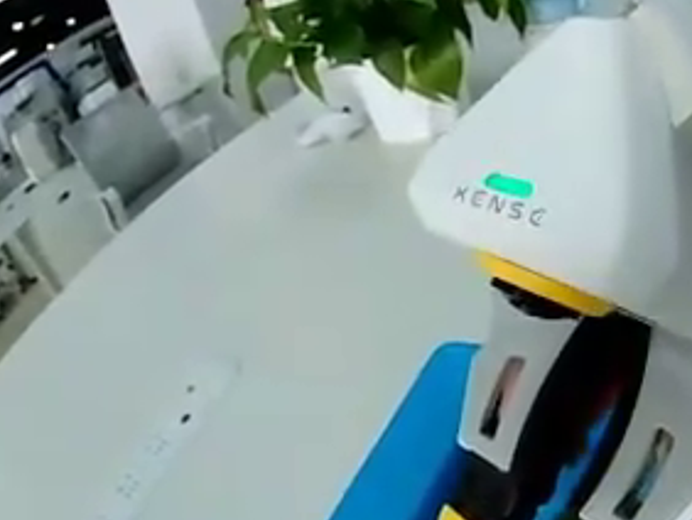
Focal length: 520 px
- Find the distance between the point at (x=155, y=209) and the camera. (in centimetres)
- 90.6 cm
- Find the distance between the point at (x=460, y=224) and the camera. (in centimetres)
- 10.7 cm
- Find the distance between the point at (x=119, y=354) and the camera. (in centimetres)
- 54.6 cm
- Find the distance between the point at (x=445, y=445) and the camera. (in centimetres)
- 25.8 cm
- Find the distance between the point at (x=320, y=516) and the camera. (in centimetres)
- 28.1 cm
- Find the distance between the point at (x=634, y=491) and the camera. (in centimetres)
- 11.9 cm
